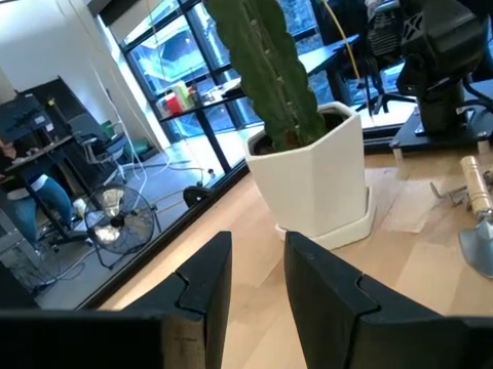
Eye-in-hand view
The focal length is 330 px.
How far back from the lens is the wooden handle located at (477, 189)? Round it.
35 cm
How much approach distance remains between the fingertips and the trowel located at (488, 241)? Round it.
17 cm
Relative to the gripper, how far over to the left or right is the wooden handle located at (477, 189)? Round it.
right: 25 cm
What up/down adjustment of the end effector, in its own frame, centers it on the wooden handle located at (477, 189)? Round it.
down: 6 cm
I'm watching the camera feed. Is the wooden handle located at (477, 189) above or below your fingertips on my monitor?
above
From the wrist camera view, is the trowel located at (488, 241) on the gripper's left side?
no
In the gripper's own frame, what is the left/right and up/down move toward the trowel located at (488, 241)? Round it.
right: 23 cm / down: 9 cm
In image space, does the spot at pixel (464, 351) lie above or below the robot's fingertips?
below
